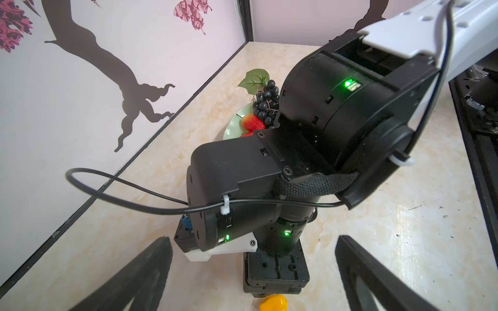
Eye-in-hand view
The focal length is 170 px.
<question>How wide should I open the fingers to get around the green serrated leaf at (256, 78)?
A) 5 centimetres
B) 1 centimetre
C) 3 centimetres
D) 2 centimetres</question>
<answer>A</answer>
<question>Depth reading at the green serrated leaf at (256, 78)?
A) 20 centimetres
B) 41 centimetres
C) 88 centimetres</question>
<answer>B</answer>
